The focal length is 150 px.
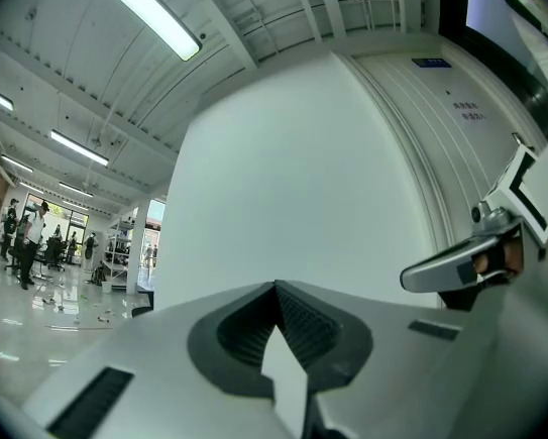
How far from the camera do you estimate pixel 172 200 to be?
100.4 centimetres

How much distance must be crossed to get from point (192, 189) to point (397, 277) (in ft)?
3.668

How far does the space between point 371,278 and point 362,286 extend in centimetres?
3.7

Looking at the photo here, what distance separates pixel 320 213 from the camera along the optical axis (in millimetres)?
529

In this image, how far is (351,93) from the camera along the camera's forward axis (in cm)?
58.1

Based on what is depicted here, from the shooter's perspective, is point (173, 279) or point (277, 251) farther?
point (173, 279)

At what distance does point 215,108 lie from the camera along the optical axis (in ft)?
3.695

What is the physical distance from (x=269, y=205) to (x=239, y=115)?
766 millimetres

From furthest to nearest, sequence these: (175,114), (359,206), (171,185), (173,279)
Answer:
(175,114)
(171,185)
(173,279)
(359,206)

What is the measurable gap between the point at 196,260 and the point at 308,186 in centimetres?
66.9

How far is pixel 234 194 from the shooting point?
28.80 inches

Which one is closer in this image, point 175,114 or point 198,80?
point 198,80

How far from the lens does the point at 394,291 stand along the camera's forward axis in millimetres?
367

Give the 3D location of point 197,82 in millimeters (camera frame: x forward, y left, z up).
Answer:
(1242, 900, 1576)

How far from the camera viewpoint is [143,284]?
3.651m

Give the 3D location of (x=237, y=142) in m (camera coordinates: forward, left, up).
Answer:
(0.833, 0.221, 0.461)

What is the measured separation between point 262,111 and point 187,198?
749mm

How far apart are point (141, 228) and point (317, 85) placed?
5276 millimetres

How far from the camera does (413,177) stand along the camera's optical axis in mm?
401

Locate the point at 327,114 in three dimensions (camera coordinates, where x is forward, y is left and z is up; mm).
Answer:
(614, -262, 506)

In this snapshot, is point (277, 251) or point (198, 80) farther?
point (198, 80)

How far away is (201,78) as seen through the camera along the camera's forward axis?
1203mm

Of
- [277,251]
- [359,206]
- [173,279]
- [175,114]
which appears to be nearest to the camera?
[359,206]
